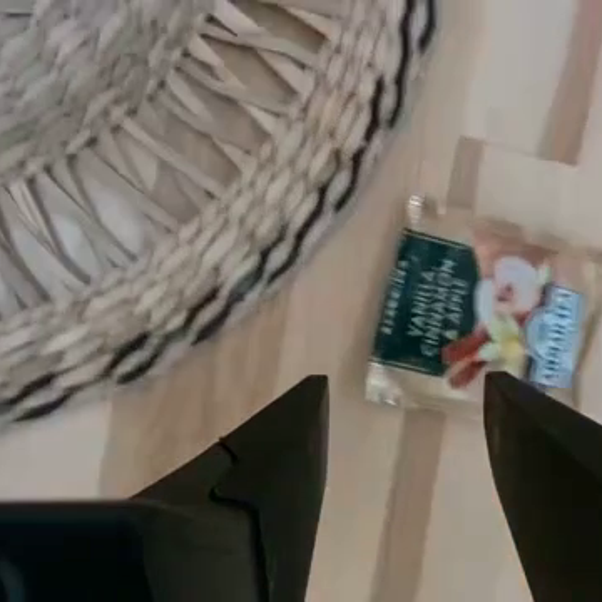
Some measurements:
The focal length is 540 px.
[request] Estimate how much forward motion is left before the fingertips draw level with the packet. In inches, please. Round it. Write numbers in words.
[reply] three inches
